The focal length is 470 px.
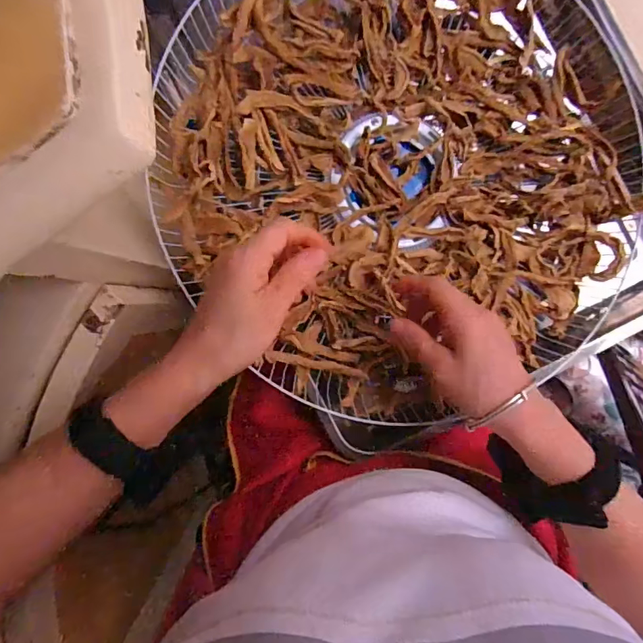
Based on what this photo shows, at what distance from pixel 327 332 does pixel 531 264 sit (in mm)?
210

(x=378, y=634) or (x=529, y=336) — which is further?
(x=529, y=336)

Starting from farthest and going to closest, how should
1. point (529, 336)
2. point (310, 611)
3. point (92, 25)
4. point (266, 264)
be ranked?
point (529, 336) → point (266, 264) → point (310, 611) → point (92, 25)

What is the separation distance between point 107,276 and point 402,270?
24.6 cm

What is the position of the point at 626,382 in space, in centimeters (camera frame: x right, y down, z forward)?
(40.9, 8.1, 64.2)

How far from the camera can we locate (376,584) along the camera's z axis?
0.194m

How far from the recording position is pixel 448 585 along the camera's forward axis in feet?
0.618

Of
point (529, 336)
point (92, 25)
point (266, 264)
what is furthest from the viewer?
point (529, 336)

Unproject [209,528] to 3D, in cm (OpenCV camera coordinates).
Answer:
(-10.3, 18.7, 43.0)

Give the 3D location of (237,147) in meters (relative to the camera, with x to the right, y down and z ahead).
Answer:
(-0.074, -0.152, 0.404)

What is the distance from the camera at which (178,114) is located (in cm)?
38.4

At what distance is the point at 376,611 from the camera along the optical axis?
0.184m

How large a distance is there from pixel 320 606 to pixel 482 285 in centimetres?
32.4

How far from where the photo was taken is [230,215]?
1.319ft

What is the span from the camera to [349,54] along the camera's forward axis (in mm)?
420

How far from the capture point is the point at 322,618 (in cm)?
18.1

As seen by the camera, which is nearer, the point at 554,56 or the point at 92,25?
the point at 92,25

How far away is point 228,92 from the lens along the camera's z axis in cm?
39.4

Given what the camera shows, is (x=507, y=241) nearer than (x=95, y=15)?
No

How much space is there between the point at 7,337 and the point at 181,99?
0.237 m

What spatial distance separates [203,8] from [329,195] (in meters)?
0.182

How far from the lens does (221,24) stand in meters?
0.392

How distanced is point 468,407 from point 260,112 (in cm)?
29.6
